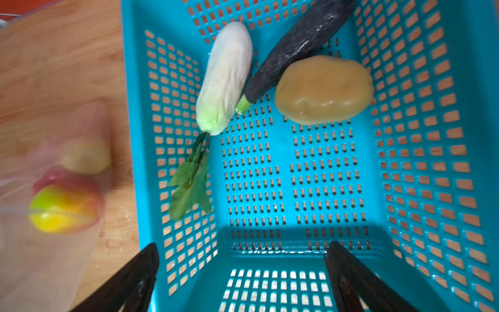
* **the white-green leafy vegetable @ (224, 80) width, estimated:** 5 centimetres
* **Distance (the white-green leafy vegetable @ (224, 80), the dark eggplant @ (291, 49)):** 8 centimetres
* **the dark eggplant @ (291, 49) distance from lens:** 20 centimetres
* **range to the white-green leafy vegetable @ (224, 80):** 20 centimetres
